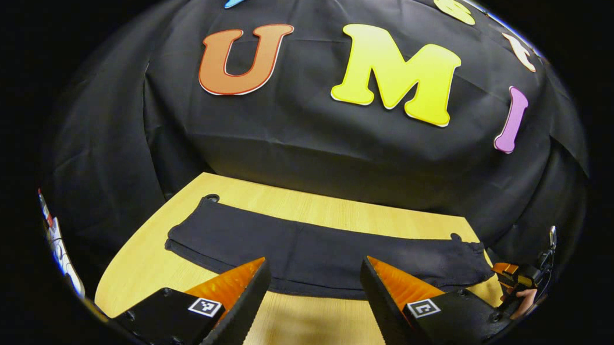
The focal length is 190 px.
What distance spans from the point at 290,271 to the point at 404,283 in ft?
1.011

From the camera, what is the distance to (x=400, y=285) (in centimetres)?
8.4

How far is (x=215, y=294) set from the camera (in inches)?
3.02

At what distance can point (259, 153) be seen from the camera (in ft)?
1.858

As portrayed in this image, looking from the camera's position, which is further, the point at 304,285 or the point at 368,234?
the point at 368,234

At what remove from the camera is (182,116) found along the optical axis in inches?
20.36

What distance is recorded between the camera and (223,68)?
0.441 m

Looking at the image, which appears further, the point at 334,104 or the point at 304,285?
the point at 334,104

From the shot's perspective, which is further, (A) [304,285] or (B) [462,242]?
(B) [462,242]

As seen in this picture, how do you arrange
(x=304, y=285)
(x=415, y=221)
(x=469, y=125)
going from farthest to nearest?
(x=415, y=221) → (x=469, y=125) → (x=304, y=285)

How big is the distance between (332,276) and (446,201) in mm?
543

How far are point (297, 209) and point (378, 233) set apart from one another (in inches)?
10.17

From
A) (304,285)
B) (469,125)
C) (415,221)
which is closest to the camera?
(304,285)

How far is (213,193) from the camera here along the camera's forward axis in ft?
1.847

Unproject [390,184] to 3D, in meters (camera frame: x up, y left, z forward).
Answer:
(-0.042, -0.273, 0.567)

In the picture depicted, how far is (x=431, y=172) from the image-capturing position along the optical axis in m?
0.504

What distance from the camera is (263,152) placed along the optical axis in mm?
563

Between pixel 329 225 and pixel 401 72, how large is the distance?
0.524 m

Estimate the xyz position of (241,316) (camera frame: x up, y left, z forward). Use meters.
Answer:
(-0.086, 0.038, 0.066)

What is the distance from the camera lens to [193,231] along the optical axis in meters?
0.383

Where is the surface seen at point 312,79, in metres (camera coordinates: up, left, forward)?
(0.278, -0.011, 0.437)

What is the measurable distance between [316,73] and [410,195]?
53.7 cm

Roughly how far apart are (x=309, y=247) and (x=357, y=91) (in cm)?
46.1
